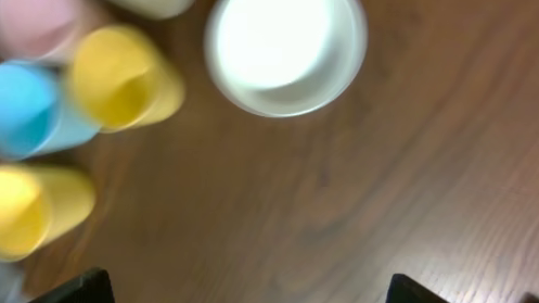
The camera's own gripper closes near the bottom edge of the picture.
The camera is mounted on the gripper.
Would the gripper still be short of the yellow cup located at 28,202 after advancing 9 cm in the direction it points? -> Yes.
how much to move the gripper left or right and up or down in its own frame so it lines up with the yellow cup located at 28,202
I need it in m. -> Move 0.211 m left and 0.097 m down.
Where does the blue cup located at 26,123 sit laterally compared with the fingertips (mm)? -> About 195 mm left.
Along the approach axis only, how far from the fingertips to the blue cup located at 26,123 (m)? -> 0.228 m more.
